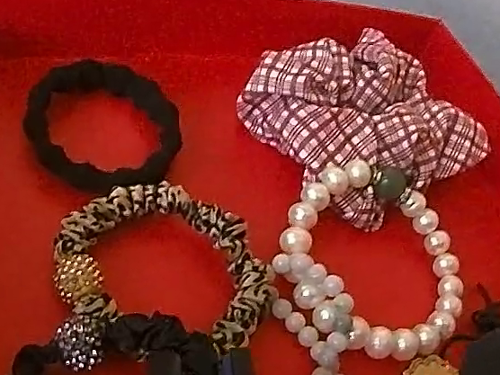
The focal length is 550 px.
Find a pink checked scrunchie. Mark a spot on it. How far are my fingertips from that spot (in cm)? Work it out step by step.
Where the fingertips would meet: pixel (202, 365), depth: about 13.1 cm
Pink checked scrunchie: pixel (320, 102), depth: about 18.5 cm
Forward = object depth - fingertip depth = 18.5 - 13.1 = 5.4 cm
Right of the fingertips: about 4.0 cm
Down from the fingertips: about -7.6 cm
Distance = sqrt(forward^2 + right^2 + down^2) = sqrt(5.4^2 + 4.0^2 + (-7.6)^2) = 10.1 cm
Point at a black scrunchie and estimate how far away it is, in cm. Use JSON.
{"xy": [90, 74], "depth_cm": 19.2}
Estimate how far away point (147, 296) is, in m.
0.154
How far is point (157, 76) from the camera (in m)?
0.209
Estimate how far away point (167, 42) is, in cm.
21.2
